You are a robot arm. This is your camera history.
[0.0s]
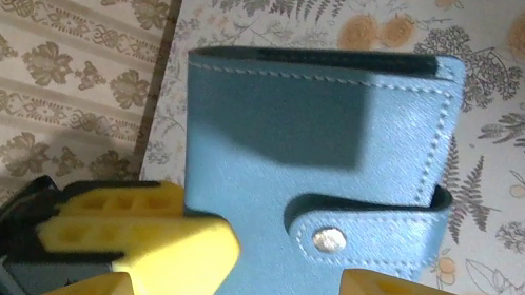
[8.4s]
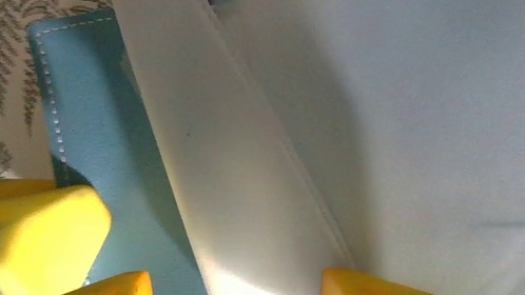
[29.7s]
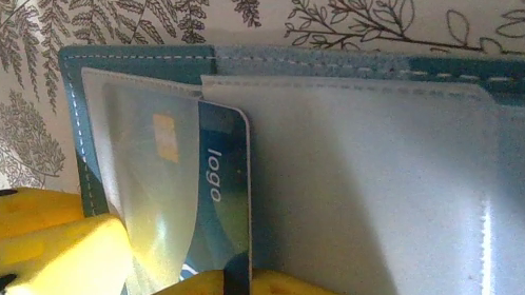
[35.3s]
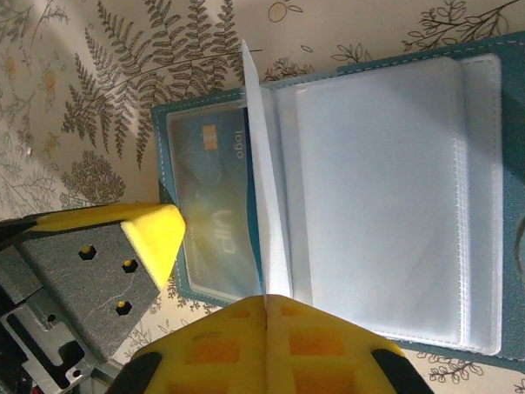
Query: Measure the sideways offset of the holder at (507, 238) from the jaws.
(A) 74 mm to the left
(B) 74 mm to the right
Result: (B)
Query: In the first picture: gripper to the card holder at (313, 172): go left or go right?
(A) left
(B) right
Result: (B)
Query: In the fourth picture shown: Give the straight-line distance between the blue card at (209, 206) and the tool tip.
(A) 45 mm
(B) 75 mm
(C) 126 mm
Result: (B)
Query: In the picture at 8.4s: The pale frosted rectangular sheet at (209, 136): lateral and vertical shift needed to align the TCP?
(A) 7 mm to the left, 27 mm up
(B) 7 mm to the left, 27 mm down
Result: (A)
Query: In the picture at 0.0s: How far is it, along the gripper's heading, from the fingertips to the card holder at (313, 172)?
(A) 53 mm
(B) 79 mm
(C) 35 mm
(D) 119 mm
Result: (C)
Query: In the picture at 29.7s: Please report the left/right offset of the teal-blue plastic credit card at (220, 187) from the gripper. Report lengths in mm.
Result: 4 mm to the left
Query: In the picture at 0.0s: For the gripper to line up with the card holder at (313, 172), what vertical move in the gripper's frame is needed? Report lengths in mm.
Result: 11 mm up
